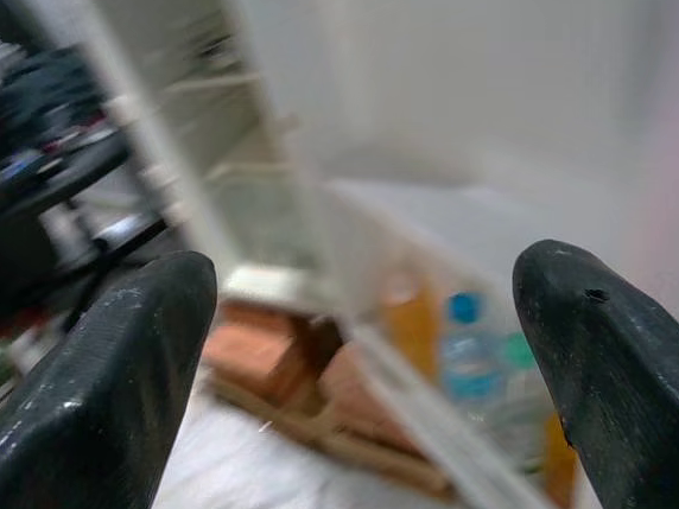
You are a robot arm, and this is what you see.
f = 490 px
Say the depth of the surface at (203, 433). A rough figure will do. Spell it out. Ninety-six centimetres
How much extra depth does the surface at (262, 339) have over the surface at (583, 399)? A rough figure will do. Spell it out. Eighty-six centimetres
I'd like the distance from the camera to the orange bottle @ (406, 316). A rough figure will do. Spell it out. Fifty-one centimetres
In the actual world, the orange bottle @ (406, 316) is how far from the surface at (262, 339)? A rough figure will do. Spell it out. Forty-nine centimetres
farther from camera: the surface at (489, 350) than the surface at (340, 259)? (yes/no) No
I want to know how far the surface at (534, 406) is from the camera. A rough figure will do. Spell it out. Thirty-seven centimetres
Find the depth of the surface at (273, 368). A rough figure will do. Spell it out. Eighty-eight centimetres
